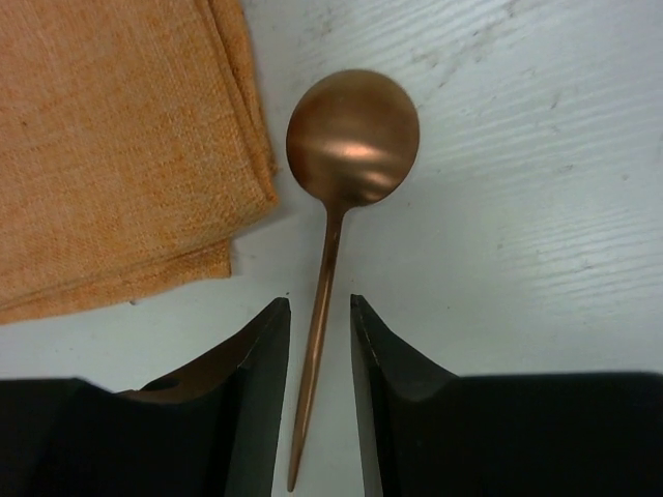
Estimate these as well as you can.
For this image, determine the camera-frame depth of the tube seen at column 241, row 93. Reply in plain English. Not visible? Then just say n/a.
n/a

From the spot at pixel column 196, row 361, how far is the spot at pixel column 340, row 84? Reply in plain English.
I'd say 108 millimeters.

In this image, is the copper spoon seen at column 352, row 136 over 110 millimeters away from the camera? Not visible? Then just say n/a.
yes

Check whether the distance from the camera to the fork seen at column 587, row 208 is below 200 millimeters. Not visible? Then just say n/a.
n/a

